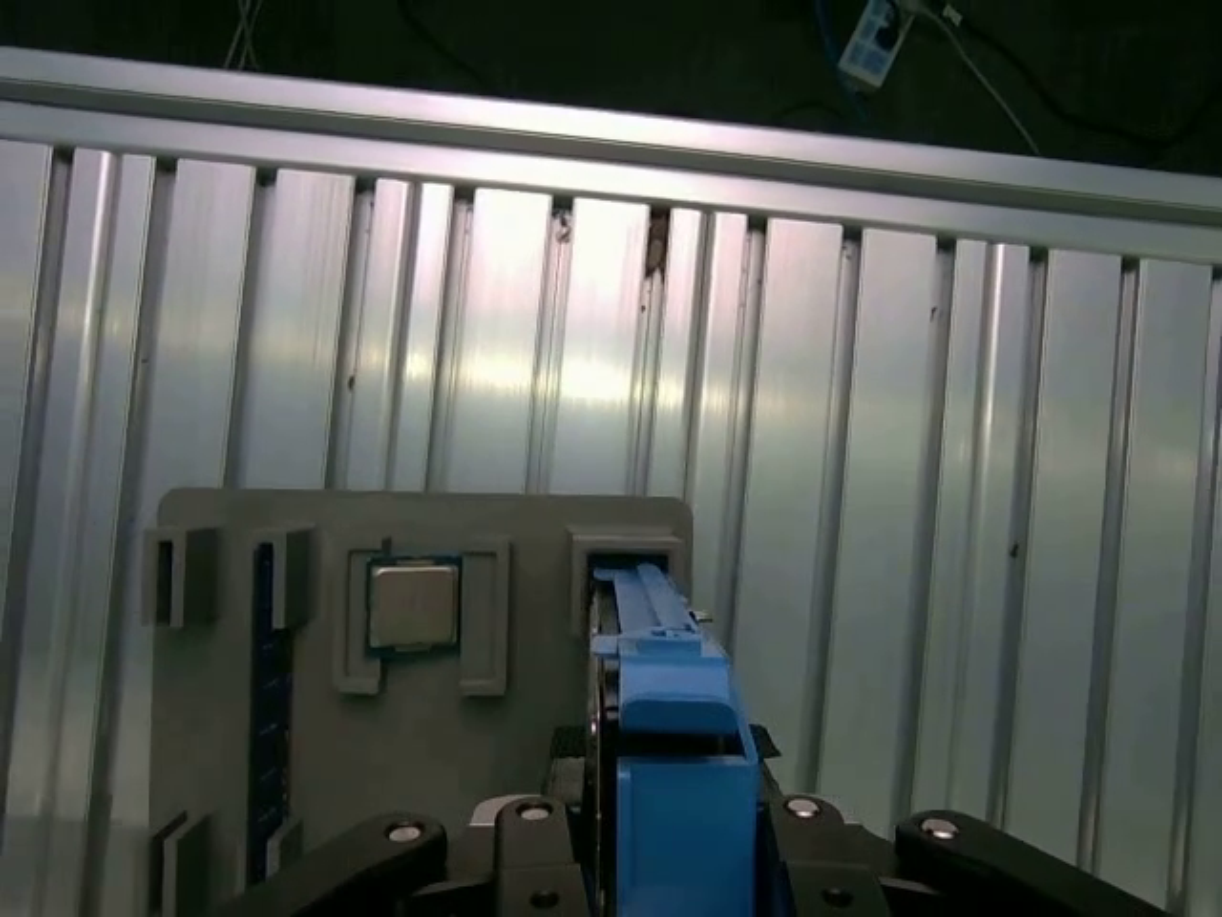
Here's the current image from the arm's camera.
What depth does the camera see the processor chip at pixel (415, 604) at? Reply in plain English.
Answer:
11.2 in, roughly.
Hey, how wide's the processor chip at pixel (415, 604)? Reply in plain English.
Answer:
Maybe 1.3 in.
